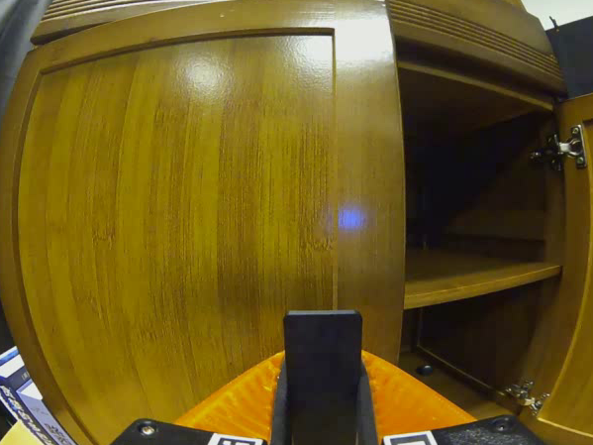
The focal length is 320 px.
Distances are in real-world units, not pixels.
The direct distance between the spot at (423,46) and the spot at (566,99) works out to 22 cm.
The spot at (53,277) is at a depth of 15 cm.
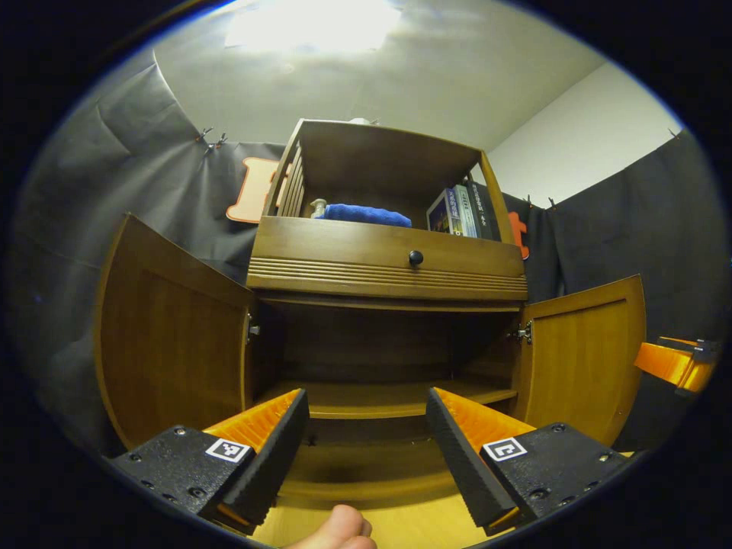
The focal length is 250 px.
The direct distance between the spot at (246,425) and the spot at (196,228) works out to 83 cm.
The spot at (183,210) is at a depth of 62 cm.
